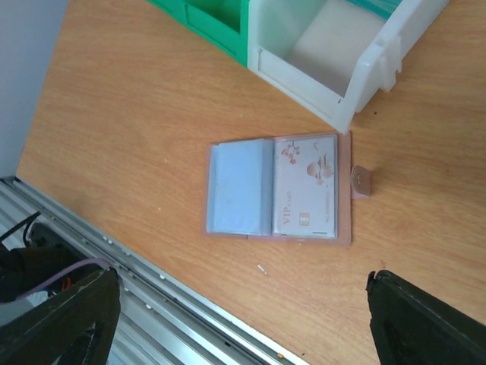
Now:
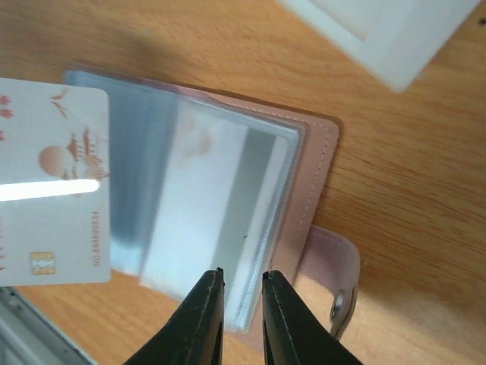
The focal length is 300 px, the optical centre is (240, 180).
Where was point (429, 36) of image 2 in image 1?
[345, 117]
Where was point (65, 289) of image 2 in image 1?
[180, 250]
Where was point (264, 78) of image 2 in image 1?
[297, 133]
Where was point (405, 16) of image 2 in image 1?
[339, 112]
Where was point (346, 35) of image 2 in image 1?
[325, 116]
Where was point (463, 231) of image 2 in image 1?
[377, 187]
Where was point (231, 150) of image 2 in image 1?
[283, 162]
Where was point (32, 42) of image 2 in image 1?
[175, 119]
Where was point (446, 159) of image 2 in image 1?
[368, 160]
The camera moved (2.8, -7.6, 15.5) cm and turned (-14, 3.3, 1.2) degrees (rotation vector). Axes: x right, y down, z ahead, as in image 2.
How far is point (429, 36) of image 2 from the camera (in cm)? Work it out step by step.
Same point in image 1: (345, 117)
Lens distortion: small
Without the rotation = (345, 117) rotated by (14, -3.3, -1.2) degrees = (332, 34)
Parallax in x = 332 − 429 = -97 px
Pixels from centre = 332 − 240 = 92 px
Depth = (focal length × move right − pixels from centre × move ahead) / parallax = (300 × 2.8 − 92 × 15.5) / (-97) = (840 − 1426) / (-97) = -586 / (-97) = 6.0 cm
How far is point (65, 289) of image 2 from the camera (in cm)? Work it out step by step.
Same point in image 1: (180, 250)
Lens distortion: small
Without the rotation = (180, 250) rotated by (14, -3.3, -1.2) degrees = (164, 177)
Parallax in y = 177 − 289 = -112 px
Pixels from centre = 177 − 180 = -3 px
Depth = (focal length × move down − pixels from centre × move ahead) / parallax = (300 × (-7.6) − (-3) × 15.5) / (-112) = (-2280 − (-46.5)) / (-112) = -2233.5 / (-112) = 19.9 cm
